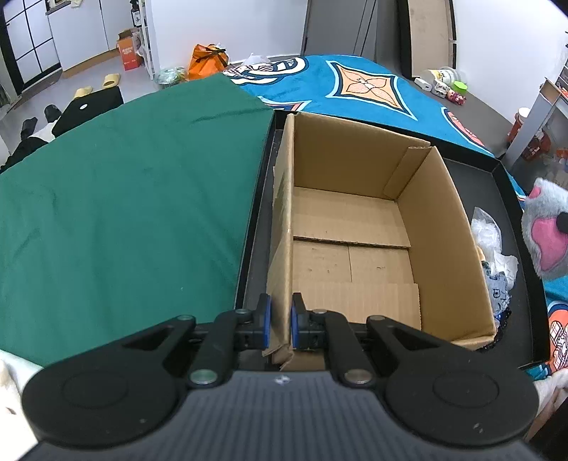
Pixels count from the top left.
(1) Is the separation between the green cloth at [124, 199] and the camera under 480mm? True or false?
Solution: True.
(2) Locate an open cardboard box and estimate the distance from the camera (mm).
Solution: [355, 227], 244mm
